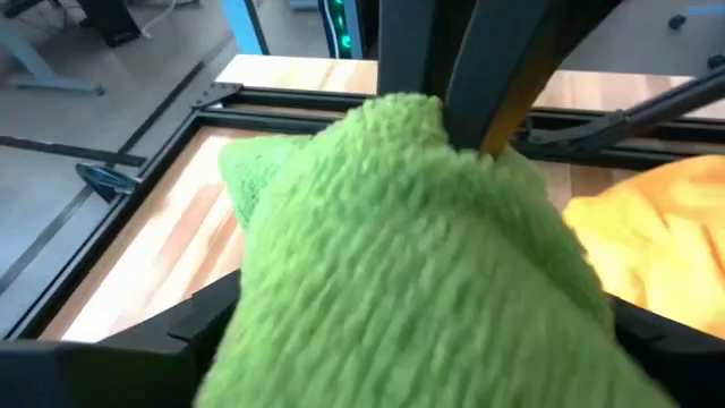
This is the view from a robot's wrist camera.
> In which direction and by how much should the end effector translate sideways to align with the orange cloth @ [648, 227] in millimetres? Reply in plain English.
It's 235 millimeters right.
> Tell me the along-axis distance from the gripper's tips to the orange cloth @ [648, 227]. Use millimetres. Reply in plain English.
I'd say 194 millimeters.
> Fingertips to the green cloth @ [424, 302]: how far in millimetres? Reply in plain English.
61 millimeters, roughly.
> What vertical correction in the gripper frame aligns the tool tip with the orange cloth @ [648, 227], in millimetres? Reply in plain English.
The gripper should go 68 millimeters down.
